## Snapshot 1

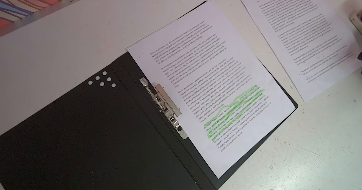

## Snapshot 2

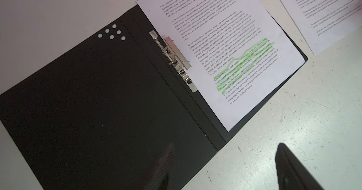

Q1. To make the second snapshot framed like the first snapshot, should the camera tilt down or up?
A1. Up

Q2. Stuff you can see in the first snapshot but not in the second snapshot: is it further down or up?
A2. Up

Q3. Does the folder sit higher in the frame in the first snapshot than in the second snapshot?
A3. No

